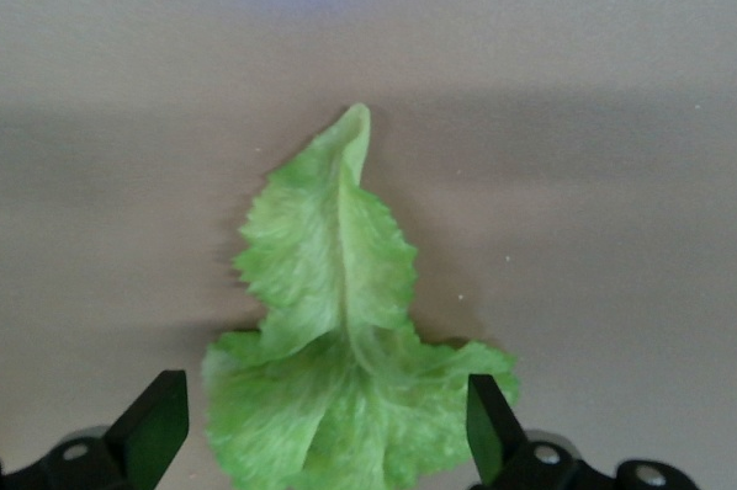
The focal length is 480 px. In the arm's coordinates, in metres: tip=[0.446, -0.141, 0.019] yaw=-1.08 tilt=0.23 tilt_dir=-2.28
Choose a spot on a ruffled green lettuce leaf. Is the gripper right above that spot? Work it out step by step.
Ruffled green lettuce leaf: pixel (334, 345)
Where the gripper would land: (330, 356)
Error right in the picture ≈ 0.002 m
Error up in the picture ≈ 0.004 m
Picture right, in the arm's axes = (cos(yaw), sin(yaw)) = (cos(-1.08), sin(-1.08)) = (0.471, -0.882)
Picture up, in the arm's axes = (-sin(yaw), cos(yaw)) = (0.882, 0.471)
Move = error right × picture right + error up × picture up = 0.002 × (0.471, -0.882) + 0.004 × (0.882, 0.471) = (0.004, 0.000) m
Target = tip + move = (0.446, -0.141) + (0.004, 0.000) = (0.450, -0.141) m
Length of the move = √(0.004² + 0.000²) = 0.004 m
Lined up (within 0.02 m)? 0.004 < 0.02, so yes
